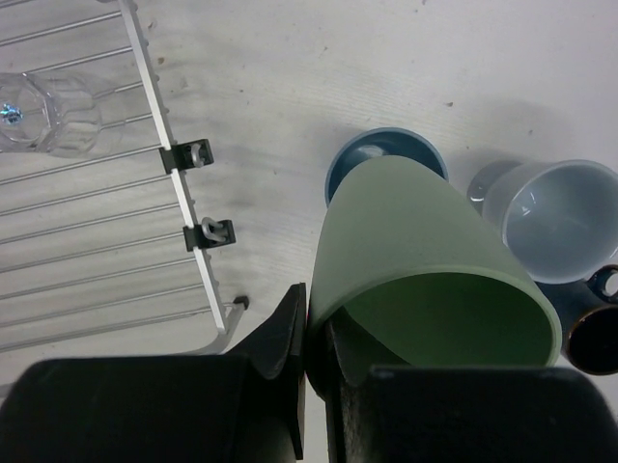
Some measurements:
- The pale green tumbler located at 425,251: less than 50 mm from camera?
- no
- Camera-to-dark blue mug located at 594,338 range? Use mm. Reply in plain English.
- The camera sees the dark blue mug located at 594,338 at a depth of 322 mm.
- In this image, which is closer: pixel 439,221 or the light blue tumbler located at 388,141? Reply in plain English.
- Between pixel 439,221 and the light blue tumbler located at 388,141, the one closer to the camera is pixel 439,221.
- What's the camera depth reading for the pale grey mug located at 555,218? Use mm. Reply in plain English.
- In camera coordinates, the pale grey mug located at 555,218 has a depth of 299 mm.
- Depth order question: does pixel 552,344 come after pixel 577,148 going away from the camera?
- no
